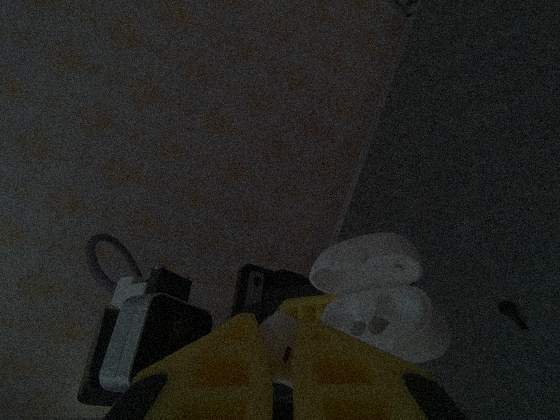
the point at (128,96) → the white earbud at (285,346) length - 0.586 m
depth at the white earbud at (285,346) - 0.087 m
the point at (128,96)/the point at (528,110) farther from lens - the point at (128,96)
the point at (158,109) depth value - 0.588 m
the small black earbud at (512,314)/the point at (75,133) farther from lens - the point at (75,133)
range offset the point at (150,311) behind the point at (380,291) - 0.025 m
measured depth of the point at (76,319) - 0.582 m
